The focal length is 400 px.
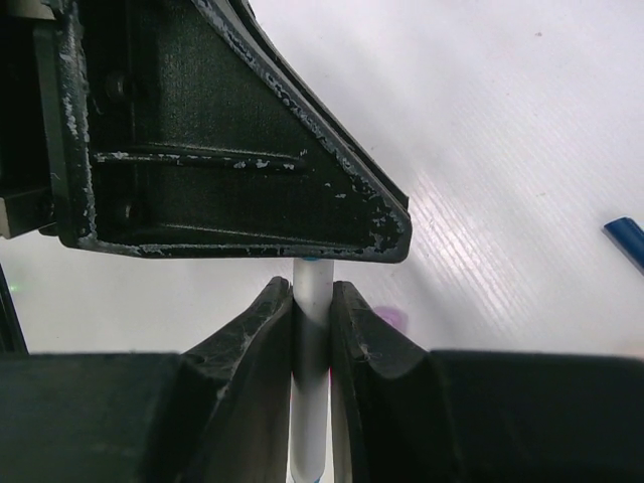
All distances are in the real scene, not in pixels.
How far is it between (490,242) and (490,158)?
2.07 inches

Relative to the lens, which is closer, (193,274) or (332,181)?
(332,181)

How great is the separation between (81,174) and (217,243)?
3.4 cm

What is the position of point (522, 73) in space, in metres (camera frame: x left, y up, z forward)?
(-0.128, 0.103, 0.245)

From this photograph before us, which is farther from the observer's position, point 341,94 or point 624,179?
point 341,94

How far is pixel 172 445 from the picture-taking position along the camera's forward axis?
3.1 centimetres

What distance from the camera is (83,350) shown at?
0.326 metres

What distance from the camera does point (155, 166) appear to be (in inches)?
3.82

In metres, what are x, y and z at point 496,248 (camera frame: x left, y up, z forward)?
(-0.107, -0.006, 0.237)

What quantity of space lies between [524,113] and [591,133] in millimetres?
38

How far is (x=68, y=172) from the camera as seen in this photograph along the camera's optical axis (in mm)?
85

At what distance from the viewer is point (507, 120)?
245 millimetres

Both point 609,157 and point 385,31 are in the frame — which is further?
point 385,31

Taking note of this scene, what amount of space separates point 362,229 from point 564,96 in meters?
0.210

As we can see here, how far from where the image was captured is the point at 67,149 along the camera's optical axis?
0.275 ft

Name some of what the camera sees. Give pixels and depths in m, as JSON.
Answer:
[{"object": "thin white pen barrel", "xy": [309, 424], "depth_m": 0.129}]

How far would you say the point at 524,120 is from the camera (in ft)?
0.793

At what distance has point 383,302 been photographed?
0.834 feet
